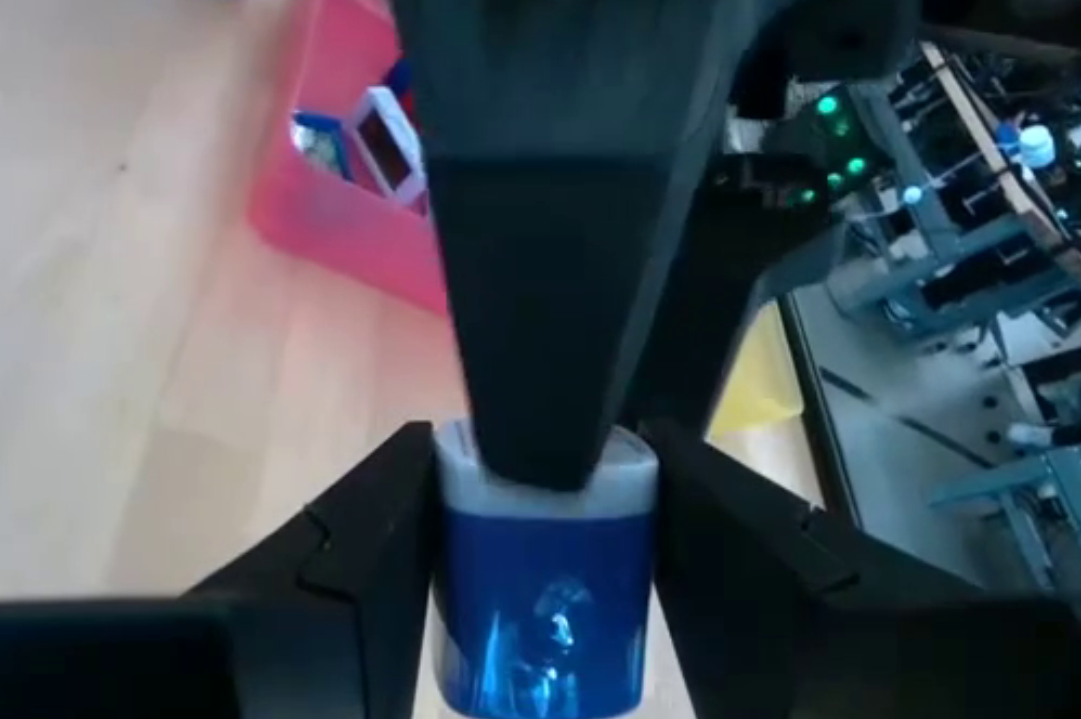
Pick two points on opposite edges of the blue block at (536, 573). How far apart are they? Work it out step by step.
Actual size ≈ 2.6 cm
Edges: (444, 569), (650, 579)
Size in the image = √((650 - 444)² + (579 - 569)²) = 206 px
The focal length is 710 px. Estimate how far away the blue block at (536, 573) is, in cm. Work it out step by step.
Distance = focal length × actual size / size in the image = 710 × 2.6 / 206 = 9.0 cm
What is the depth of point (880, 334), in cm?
344.4
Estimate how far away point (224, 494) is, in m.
0.279
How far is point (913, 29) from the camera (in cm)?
12.7
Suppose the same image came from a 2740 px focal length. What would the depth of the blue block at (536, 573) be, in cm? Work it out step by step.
Distance = focal length × actual size / size in the image = 2740 × 2.6 / 206 = 34.6 cm
